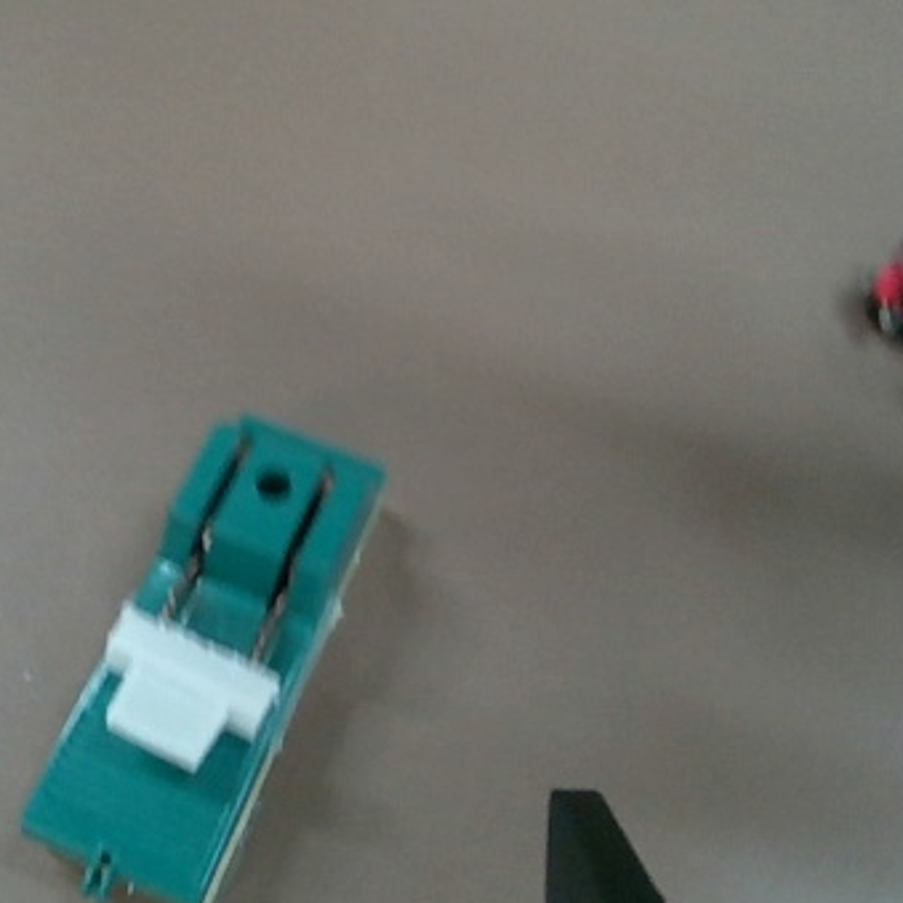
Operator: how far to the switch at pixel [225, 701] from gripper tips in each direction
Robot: 0.3 inches to the left, 0.2 inches up and 2.2 inches forward in the hand's frame.
